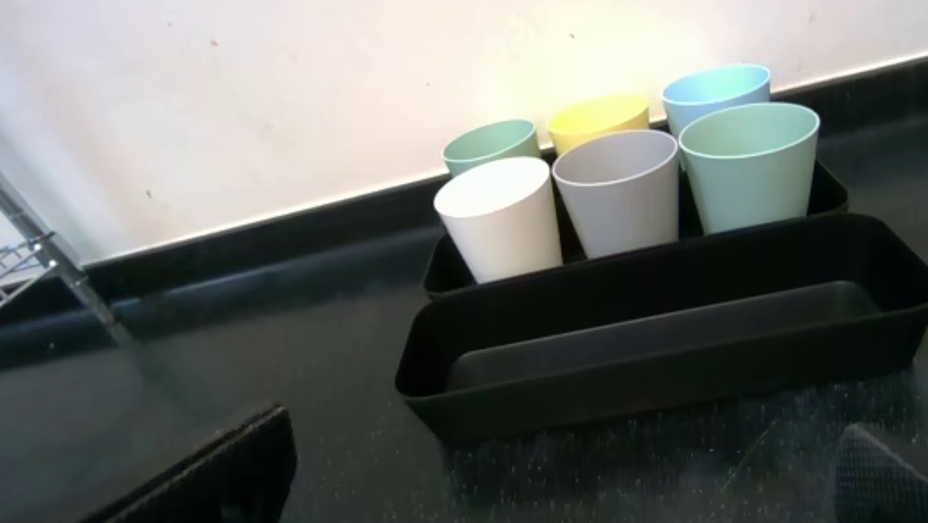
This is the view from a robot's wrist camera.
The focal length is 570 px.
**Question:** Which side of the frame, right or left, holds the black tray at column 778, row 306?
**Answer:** right

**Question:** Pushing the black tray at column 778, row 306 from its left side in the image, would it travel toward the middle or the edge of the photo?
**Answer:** the edge

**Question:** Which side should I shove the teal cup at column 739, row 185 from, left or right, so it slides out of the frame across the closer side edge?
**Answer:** left

